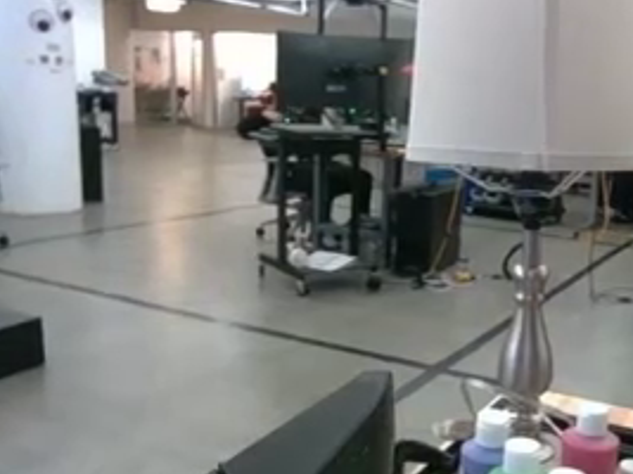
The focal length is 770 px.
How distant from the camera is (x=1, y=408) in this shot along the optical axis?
2.626 meters

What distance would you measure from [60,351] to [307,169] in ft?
4.854

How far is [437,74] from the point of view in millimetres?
643

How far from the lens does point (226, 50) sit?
230.96 inches

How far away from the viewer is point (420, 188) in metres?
3.928

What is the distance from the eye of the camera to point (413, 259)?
4.007m

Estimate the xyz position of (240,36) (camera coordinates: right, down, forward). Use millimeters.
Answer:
(-499, -1427, 5815)

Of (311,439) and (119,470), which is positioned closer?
(311,439)

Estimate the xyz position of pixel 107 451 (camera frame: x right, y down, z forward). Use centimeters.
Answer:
(-57.6, 61.7, 234.8)

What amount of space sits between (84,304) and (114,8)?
3207 mm

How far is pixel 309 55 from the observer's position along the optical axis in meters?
3.802

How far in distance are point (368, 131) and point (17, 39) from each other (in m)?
2.122

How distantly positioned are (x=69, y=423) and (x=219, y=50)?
385.8 cm

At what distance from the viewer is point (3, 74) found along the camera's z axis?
4.622 metres

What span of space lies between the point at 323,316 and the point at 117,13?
3.627 m

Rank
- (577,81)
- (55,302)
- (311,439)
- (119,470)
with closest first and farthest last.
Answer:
(311,439) → (577,81) → (119,470) → (55,302)

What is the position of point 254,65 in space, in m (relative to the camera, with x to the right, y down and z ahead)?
(-0.404, -1.237, 5.852)

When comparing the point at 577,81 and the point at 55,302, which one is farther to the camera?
the point at 55,302

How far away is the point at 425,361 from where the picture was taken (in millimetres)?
2889

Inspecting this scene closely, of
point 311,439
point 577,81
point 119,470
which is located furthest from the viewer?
point 119,470

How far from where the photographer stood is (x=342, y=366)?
283.0 cm

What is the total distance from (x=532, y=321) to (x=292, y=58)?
10.591 feet
